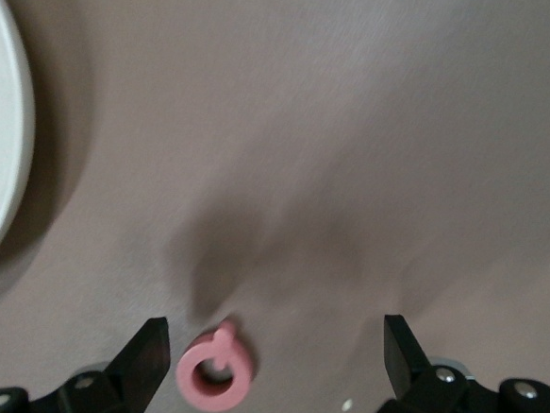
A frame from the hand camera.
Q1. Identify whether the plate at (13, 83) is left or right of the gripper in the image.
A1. Left.

